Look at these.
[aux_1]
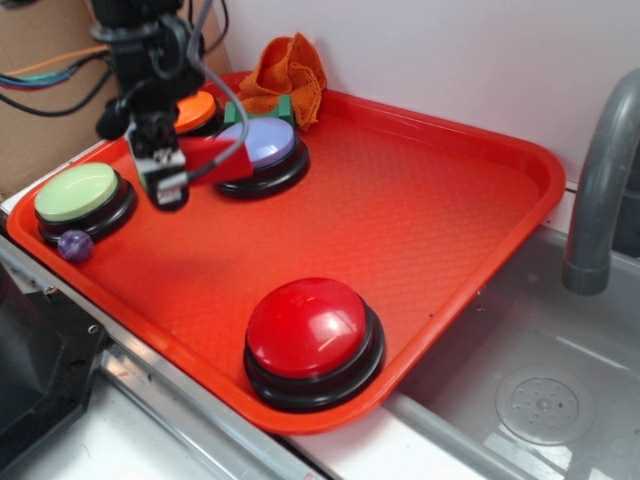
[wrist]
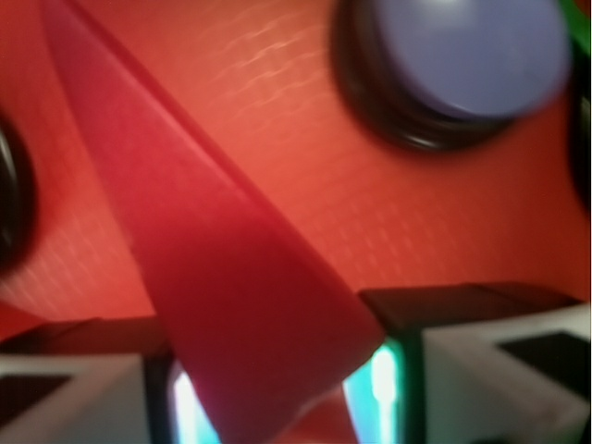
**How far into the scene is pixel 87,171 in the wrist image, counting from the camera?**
approximately 122 millimeters

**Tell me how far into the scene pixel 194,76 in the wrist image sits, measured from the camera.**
approximately 118 millimeters

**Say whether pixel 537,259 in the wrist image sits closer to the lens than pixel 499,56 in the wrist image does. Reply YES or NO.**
NO

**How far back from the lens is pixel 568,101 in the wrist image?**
approximately 122 millimeters

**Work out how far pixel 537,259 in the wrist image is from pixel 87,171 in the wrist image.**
approximately 202 millimeters

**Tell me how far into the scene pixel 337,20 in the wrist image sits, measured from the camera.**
approximately 110 millimeters

